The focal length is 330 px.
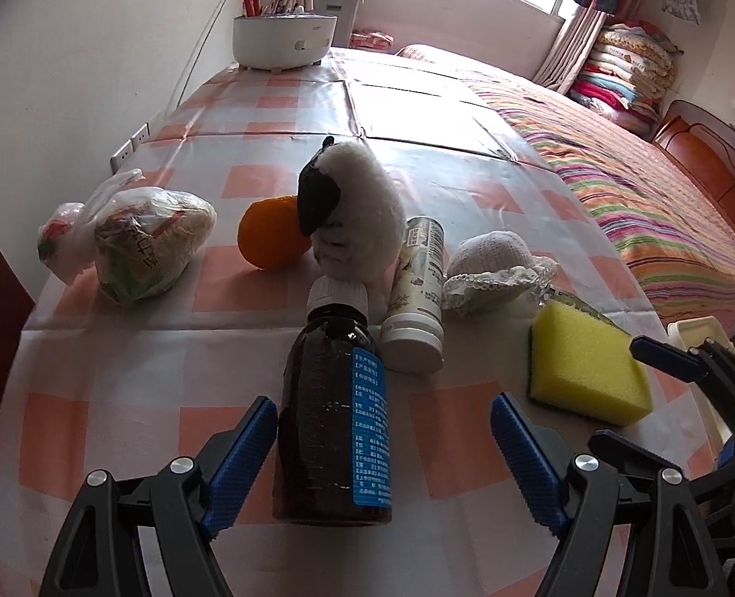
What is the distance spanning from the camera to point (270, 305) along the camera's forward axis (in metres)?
0.18

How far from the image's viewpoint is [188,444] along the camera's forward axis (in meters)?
0.12

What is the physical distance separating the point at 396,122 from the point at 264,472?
41.8 cm

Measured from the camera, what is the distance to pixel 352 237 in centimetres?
14.2

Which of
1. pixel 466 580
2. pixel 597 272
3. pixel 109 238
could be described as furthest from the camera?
pixel 597 272

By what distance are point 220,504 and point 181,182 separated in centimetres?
26.7

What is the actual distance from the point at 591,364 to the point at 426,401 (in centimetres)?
10.1

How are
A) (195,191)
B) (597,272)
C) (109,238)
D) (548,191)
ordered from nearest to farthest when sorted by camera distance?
(109,238) → (195,191) → (597,272) → (548,191)

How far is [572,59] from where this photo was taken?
1.82 meters

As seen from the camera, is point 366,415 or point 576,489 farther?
point 366,415

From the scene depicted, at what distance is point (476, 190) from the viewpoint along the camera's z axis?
0.31 metres

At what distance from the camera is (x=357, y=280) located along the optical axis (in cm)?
16.0

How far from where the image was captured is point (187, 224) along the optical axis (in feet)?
0.56

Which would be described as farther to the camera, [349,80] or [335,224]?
[349,80]

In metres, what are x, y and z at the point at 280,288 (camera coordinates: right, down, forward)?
(-0.051, -0.006, 0.192)

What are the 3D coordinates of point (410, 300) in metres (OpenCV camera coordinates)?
(0.021, 0.001, 0.164)

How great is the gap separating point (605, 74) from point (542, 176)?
2.67 metres

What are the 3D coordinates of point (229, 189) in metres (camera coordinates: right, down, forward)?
(-0.115, -0.090, 0.246)

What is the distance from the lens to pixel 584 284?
9.83 inches

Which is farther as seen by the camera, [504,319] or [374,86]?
[374,86]

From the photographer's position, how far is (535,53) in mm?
2010

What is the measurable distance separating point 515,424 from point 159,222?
0.635 feet

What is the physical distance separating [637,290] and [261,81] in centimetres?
62.3
